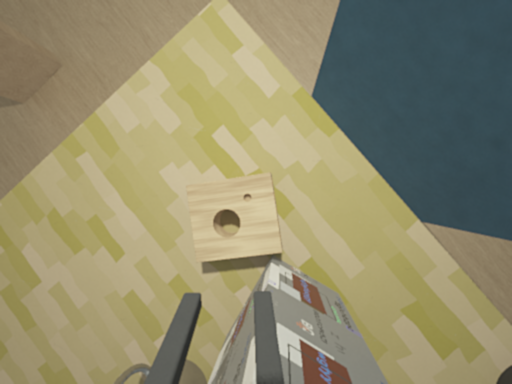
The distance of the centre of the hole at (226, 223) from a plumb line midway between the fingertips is 4.6 centimeters.
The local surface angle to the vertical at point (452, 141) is 0°.
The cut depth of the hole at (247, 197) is 0.8 centimeters.
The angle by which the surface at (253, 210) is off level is 0°.
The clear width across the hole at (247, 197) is 1.1 centimeters.
